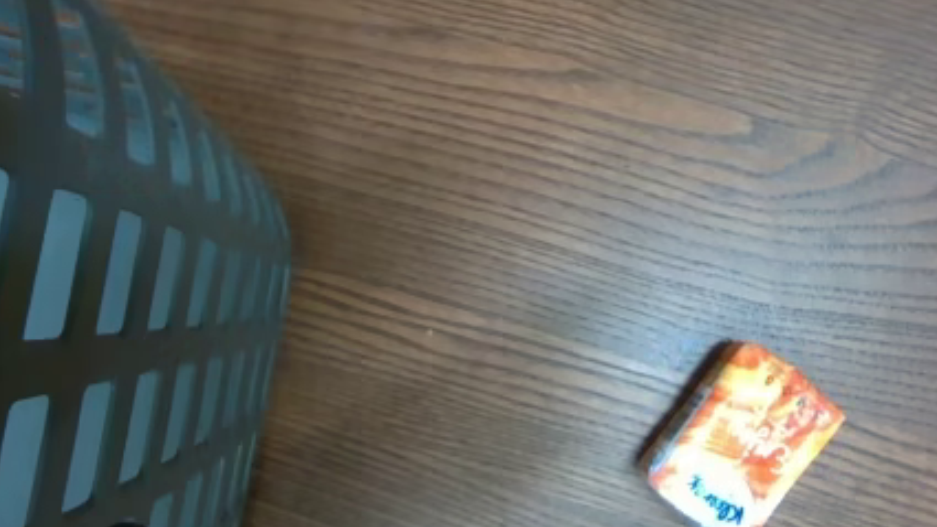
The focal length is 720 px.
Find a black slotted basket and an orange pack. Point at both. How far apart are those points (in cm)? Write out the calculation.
Black slotted basket: at (45, 259), depth: about 11.7 cm
Orange pack: at (755, 422), depth: about 30.4 cm
Offset across the image: about 18.9 cm
Depth offset = 30.4 - 11.7 = 18.7 cm
Total distance = sqrt(offset across the image^2 + depth offset^2) = sqrt(18.9^2 + 18.7^2) = 26.6 cm
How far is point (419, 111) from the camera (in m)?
0.33
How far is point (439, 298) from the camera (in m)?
0.33
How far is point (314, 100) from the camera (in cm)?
33.5
